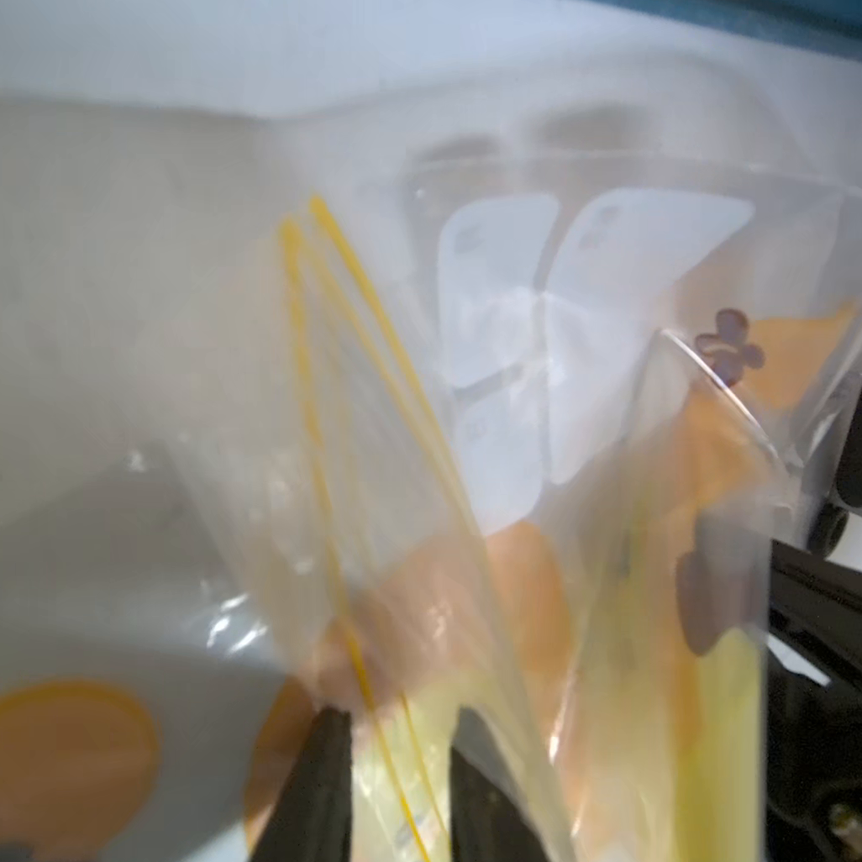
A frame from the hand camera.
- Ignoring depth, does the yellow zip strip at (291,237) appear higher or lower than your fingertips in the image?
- The yellow zip strip at (291,237) is higher in the image.
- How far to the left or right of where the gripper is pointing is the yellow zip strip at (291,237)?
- The side offset from the fingertips to the yellow zip strip at (291,237) works out to 1.3 cm to the left.
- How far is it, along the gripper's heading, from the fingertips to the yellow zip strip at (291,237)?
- Along where the gripper points, the separation between its tips and the yellow zip strip at (291,237) is 0.5 cm.
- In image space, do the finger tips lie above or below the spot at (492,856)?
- In the camera image, the finger tips are above the spot at (492,856).
